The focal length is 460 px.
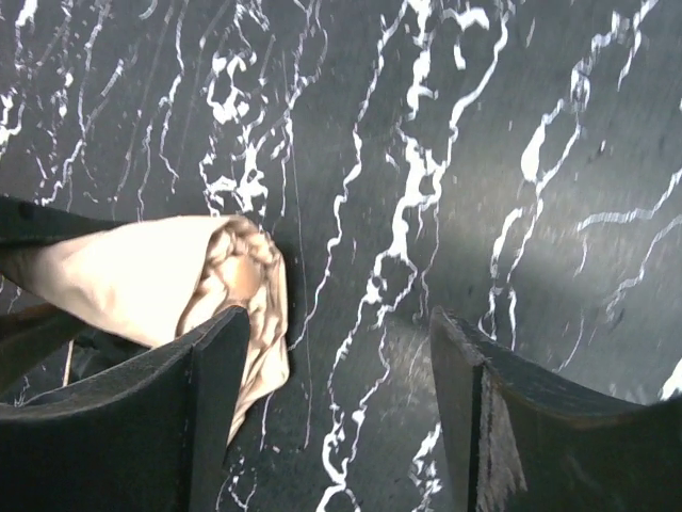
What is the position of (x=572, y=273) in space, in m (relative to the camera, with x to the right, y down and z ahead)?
(0.112, 0.009, 0.218)

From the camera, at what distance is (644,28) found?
0.208 meters

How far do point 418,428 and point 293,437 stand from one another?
7.5 centimetres

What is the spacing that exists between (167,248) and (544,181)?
7.08 inches

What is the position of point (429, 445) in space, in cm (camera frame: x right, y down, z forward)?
(4.7, 10.1, 24.2)

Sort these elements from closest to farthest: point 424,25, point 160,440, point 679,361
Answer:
point 160,440 → point 679,361 → point 424,25

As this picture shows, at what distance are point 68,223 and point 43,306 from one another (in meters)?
0.045

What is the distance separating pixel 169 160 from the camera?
11.89 inches

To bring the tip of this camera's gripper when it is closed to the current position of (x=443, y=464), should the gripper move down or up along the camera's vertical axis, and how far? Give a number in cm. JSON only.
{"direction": "down", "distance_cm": 9.1}

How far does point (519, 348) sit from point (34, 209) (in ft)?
0.777

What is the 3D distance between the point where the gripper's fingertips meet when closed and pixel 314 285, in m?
0.118

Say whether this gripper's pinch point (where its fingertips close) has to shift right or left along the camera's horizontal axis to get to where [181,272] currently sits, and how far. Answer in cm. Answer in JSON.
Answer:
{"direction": "left", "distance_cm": 6.7}

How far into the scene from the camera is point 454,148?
0.238 meters

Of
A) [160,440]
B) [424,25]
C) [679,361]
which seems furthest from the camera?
[424,25]

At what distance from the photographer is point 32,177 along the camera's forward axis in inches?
13.61

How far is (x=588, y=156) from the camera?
8.49 inches

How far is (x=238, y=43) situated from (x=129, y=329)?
7.14 inches

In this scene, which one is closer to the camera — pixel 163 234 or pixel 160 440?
pixel 160 440

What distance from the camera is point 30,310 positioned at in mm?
229

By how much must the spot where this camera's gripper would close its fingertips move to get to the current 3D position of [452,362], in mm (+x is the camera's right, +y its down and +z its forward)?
(29, 7, -36)

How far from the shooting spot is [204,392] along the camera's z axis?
4.22 inches

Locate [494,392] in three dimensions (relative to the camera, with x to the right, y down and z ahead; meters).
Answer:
(0.027, 0.024, 0.079)

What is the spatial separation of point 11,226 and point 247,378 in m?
0.128

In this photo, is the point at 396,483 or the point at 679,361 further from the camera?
the point at 396,483

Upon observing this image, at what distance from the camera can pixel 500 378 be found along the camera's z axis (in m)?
0.082

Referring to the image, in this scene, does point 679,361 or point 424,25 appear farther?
point 424,25

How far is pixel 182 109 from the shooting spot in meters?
0.299
